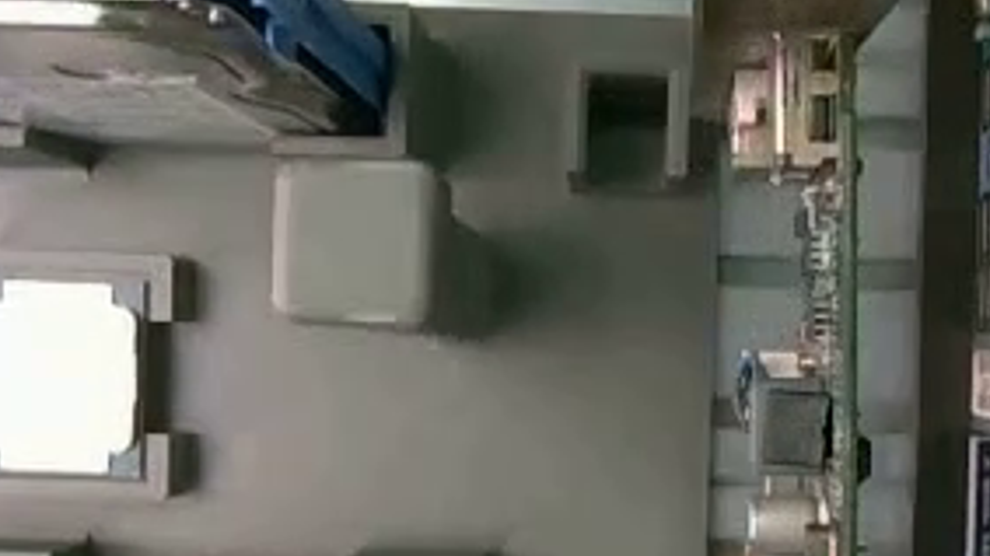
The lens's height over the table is 0.382 metres.
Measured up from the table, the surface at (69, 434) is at 0.021 metres.
